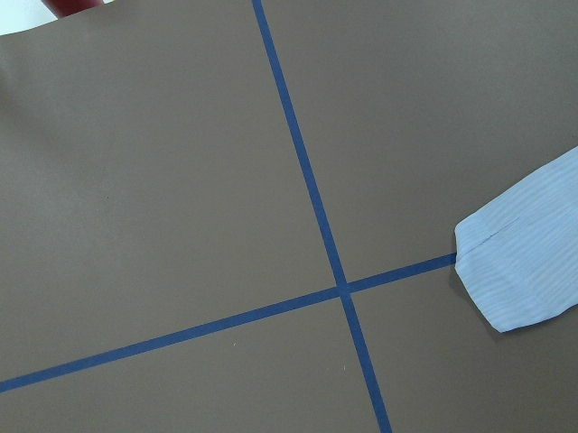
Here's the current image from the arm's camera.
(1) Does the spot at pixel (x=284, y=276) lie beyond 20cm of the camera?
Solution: yep
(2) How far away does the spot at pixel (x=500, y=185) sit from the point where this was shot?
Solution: 40.0cm
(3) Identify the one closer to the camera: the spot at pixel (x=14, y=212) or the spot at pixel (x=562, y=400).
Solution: the spot at pixel (x=562, y=400)
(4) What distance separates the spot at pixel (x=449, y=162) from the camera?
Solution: 40.9cm
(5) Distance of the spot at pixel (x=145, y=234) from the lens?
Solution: 42.5cm
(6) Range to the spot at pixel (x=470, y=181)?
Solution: 40.4cm
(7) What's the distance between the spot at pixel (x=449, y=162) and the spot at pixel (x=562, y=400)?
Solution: 23.0cm
